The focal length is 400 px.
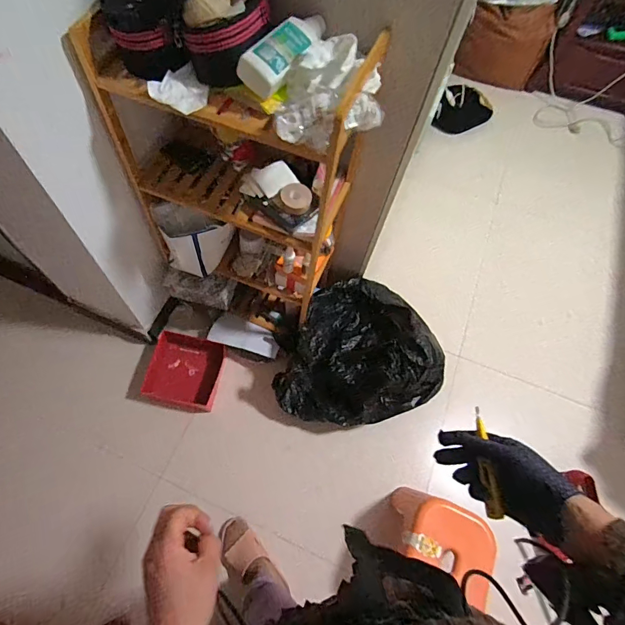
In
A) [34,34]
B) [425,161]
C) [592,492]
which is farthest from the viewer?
[425,161]

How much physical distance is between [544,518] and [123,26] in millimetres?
963

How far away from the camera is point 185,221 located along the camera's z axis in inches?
42.81

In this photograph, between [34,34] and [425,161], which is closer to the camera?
[34,34]

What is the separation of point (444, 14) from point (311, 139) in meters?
0.324

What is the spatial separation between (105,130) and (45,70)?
0.576 feet

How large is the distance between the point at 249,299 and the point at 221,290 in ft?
0.801

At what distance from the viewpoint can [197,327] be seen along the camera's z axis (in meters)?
1.537

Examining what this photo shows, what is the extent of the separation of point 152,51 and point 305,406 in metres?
1.110

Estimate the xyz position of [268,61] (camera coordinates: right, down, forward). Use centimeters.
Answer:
(-7.8, -43.1, 66.7)

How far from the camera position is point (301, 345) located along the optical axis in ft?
4.537

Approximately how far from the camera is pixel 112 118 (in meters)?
0.830

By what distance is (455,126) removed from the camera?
7.860 ft

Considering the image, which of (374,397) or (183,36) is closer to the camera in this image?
(183,36)

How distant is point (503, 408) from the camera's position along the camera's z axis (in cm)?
166.3

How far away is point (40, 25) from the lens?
631mm

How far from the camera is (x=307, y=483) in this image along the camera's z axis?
1465 mm

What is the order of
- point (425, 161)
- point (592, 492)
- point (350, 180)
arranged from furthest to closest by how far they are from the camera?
point (425, 161) > point (592, 492) > point (350, 180)

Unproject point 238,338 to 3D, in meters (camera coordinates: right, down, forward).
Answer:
(-0.293, 0.100, 1.513)

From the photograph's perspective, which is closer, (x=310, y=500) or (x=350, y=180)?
(x=350, y=180)

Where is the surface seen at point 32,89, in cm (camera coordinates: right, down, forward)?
(-49.9, -39.7, 65.6)

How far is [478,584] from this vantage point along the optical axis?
3.500 ft

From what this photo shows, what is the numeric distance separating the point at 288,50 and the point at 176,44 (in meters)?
0.216
